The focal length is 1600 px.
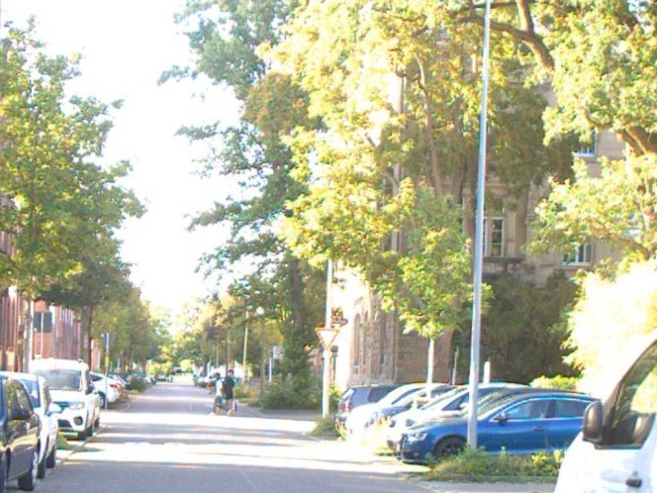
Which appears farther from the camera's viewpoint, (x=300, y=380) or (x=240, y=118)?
(x=300, y=380)

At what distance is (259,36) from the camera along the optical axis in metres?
74.0

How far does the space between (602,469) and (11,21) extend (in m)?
27.3

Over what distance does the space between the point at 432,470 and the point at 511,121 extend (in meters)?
45.8

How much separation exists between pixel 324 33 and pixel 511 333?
15548 millimetres

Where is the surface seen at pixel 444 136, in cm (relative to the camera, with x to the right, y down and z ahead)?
(459, -418, 6559)

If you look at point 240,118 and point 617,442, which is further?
point 240,118

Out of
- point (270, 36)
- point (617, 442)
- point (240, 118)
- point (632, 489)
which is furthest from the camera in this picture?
point (270, 36)

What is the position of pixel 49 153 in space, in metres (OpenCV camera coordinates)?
(-5.95, -1.91, 34.01)

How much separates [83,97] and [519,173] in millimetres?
36096

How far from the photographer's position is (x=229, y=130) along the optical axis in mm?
79134

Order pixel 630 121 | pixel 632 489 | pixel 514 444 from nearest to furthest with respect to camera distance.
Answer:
1. pixel 632 489
2. pixel 514 444
3. pixel 630 121

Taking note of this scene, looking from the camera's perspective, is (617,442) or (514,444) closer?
(617,442)

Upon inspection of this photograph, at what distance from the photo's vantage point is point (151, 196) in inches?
1311

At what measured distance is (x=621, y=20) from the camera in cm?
4985

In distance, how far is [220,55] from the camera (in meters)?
72.6

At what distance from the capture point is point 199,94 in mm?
80119

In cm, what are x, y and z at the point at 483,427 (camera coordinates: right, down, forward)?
(270, 303, 2839)

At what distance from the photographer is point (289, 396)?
75.4m

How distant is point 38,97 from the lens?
101 ft

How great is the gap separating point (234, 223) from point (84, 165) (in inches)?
1674

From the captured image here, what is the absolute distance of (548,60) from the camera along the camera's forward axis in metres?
48.4

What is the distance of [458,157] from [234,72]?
12162 millimetres
